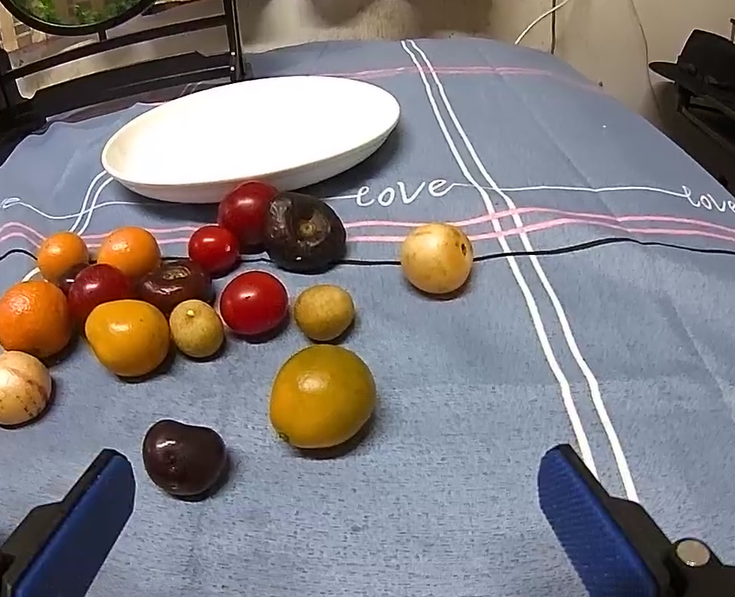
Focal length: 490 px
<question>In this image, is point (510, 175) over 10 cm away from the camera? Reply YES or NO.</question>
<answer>YES</answer>
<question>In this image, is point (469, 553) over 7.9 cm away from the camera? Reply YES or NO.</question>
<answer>YES</answer>
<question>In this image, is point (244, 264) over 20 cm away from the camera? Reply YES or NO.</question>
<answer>YES</answer>
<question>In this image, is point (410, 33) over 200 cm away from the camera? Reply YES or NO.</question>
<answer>NO</answer>
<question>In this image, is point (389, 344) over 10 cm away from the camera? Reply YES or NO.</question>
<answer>YES</answer>
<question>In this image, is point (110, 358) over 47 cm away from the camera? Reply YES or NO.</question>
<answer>NO</answer>
